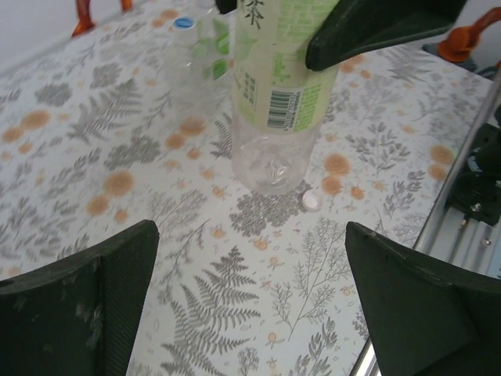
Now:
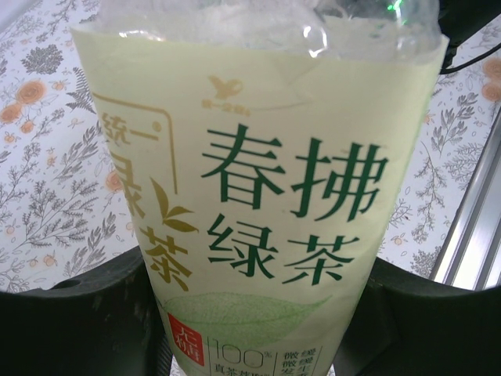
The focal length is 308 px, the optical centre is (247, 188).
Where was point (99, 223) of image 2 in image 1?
[72, 243]
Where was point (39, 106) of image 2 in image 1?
[40, 132]
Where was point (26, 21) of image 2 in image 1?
[47, 62]
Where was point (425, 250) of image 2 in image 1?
hidden
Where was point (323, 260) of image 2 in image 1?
moved
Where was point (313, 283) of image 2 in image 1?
moved
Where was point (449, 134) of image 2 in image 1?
[399, 202]
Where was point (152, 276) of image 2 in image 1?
on the gripper
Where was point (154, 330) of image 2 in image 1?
on the gripper
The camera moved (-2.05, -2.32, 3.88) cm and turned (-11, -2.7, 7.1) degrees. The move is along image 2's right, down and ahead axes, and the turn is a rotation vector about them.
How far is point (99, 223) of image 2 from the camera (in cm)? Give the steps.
In image 1: (72, 243)
Lens distortion: small
With the camera's turn undone = (72, 243) rotated by (11, 2.7, -7.1) degrees = (98, 202)
Parallax in y = 202 - 223 = -21 px
Pixels from centre = 202 - 188 = 14 px
Depth = (focal length * move down - pixels from centre * move ahead) / parallax = (308 * (-2.32) - 14 * 3.88) / (-21) = (-714.56 - 54.32) / (-21) = -768.88 / (-21) = 36.6 cm
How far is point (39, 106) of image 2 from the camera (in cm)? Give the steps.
In image 1: (40, 132)
Lens distortion: small
With the camera's turn undone = (40, 132) rotated by (11, 2.7, -7.1) degrees = (43, 97)
Parallax in y = 97 - 106 = -9 px, too small to triangulate
Depth by eye: about 43.2 cm
